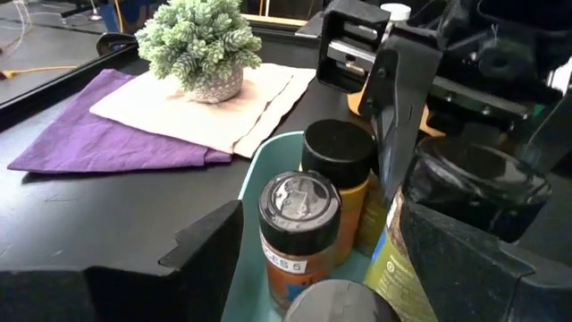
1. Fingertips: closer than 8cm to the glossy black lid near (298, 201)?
Yep
